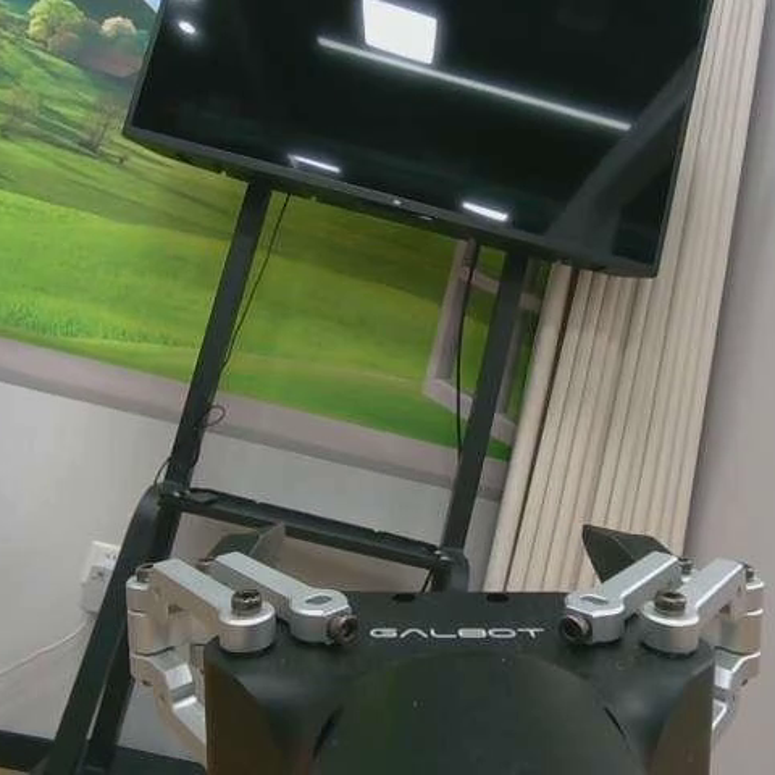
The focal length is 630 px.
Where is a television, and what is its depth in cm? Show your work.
Position in the image: (517, 125)
Edge pixels: (153, 35), (680, 140)
Apparent span = √((680 − 153)² + (140 − 35)²) = 537 px
True span ≈ 94.3 cm
Distance = focal length × true span / apparent span = 630 × 94.3 / 537 = 110.6 cm
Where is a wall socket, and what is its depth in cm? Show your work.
Position in the image: (100, 557)
Edge pixels: (84, 608), (106, 544)
Apparent span = √((106 − 84)² + (608 − 544)²) = 68 px
True span ≈ 12.4 cm
Distance = focal length × true span / apparent span = 630 × 12.4 / 68 = 114.9 cm
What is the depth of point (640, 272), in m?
1.114
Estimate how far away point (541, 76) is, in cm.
112.6
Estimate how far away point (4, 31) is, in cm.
127.3
